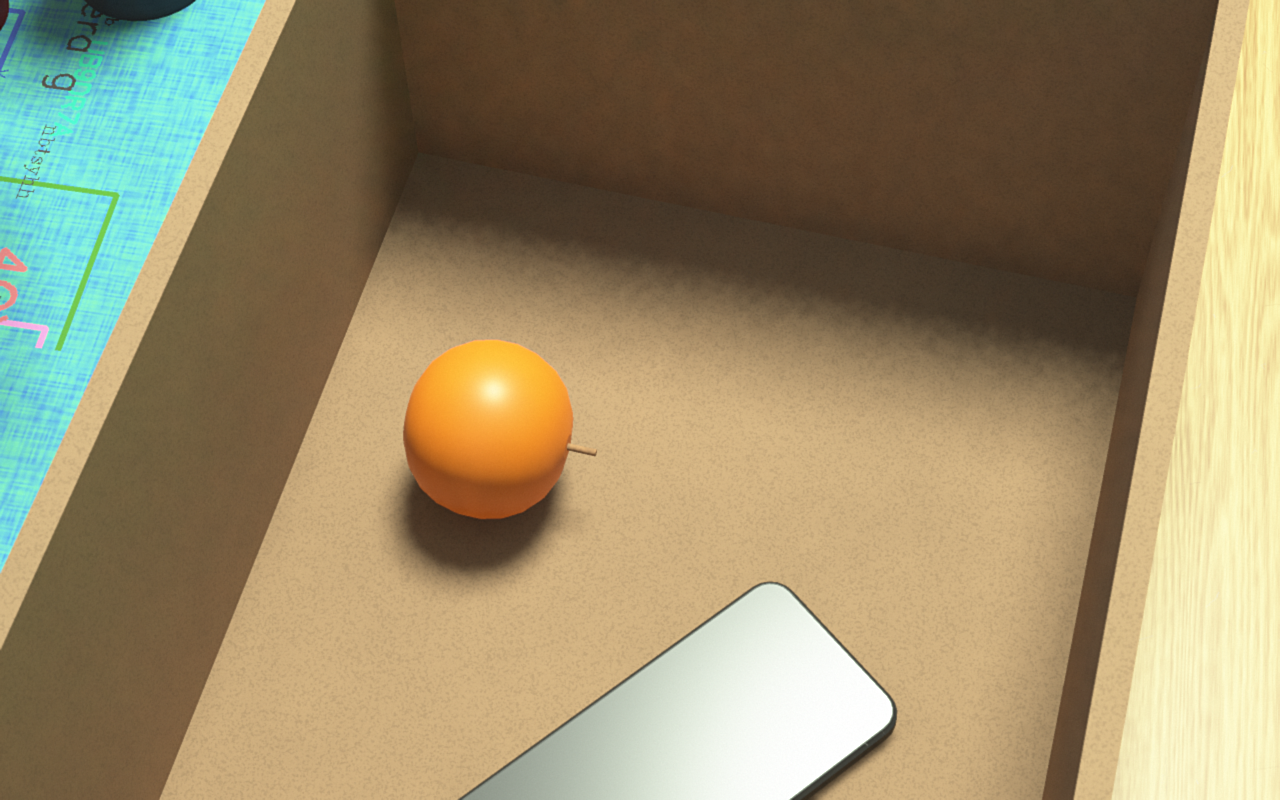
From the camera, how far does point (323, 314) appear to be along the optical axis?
0.851m

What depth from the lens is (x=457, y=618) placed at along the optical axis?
32.24 inches

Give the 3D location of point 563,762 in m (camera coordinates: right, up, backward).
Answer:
(-0.025, -0.119, -0.781)

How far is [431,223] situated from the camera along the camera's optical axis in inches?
35.83

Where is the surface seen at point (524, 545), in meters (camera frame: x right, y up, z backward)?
(-0.041, -0.051, -0.834)

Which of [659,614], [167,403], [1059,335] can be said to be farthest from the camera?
[1059,335]

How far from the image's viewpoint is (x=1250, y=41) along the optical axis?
3.138 ft

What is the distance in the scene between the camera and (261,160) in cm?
75.0

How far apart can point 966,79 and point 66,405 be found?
0.347m

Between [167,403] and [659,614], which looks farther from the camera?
[659,614]

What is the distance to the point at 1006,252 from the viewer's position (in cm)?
88.3

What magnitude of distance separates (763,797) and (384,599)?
0.151 m

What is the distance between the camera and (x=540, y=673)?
0.807 m

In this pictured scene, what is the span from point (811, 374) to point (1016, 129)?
0.386 feet

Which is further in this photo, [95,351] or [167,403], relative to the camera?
[95,351]

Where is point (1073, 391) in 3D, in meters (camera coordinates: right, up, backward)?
(0.158, 0.003, -0.864)

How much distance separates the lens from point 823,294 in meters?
0.889

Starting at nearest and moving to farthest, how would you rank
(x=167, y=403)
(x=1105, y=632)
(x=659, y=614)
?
1. (x=1105, y=632)
2. (x=167, y=403)
3. (x=659, y=614)

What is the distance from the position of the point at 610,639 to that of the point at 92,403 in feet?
0.718

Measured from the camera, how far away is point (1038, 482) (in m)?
0.843

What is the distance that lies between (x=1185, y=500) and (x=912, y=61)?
185 mm

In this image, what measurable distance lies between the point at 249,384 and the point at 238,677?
10.3cm
